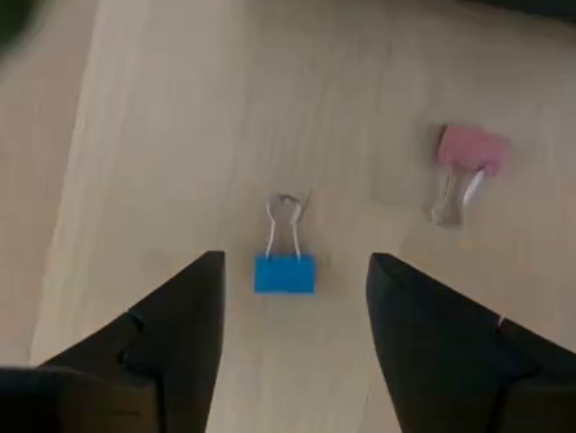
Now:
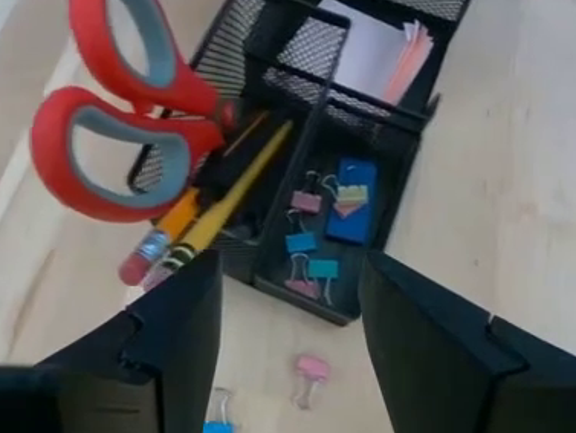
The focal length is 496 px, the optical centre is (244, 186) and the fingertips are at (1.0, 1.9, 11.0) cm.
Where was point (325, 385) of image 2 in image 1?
[492, 180]
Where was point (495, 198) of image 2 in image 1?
out of view
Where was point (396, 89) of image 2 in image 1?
out of view
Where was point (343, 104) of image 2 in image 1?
out of view
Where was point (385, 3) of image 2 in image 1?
out of view
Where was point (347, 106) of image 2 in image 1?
out of view
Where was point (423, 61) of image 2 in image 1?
out of view
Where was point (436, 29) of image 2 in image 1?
out of view
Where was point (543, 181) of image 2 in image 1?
out of view
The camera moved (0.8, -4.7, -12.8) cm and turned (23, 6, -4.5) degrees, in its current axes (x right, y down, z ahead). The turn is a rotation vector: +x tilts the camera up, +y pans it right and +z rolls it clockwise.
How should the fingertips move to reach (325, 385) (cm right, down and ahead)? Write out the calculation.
Match in image 1: (492, 180)
Lens distortion: small
Without the rotation = (492, 180) rotated by (-23, -6, 4.5) degrees = (439, 404)
Disparity in x = 439 - 325 = 114 px
Pixels from centre = 439 - 244 = 195 px
Depth = (focal length × move right - pixels from centre × move ahead) / disparity = (496 × 0.8 - 195 × (-12.8)) / 114 = (396.8 - (-2496)) / 114 = 2892.8 / 114 = 25.4 cm
Right of the camera = (x - centre x) × depth / focal length = (325 - 244) × 25.4 / 496 = 4.1 cm
Down from the camera = (y - centre y) × depth / focal length = (385 - 186) × 25.4 / 496 = 10.2 cm
From the fingertips = (right, down, depth) - fingertips = (4.1, 10.2, 25.4) - (1.0, 1.9, 11.0) = (3.1, 8.3, 14.4) cm
Is that point where the fingertips would close? no
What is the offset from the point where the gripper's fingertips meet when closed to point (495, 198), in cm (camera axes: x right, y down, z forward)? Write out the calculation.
Match in image 1: out of view, so can't triangulate
Estimated depth ≈ 28.4 cm
Right of the camera ≈ 14.5 cm
Down from the camera ≈ 0.6 cm
From the fingertips = (right, down, depth) - fingertips = (14.5, 0.6, 28.4) - (1.0, 1.9, 11.0) = (13.5, -1.3, 17.4) cm
Is that point where the fingertips would close? no
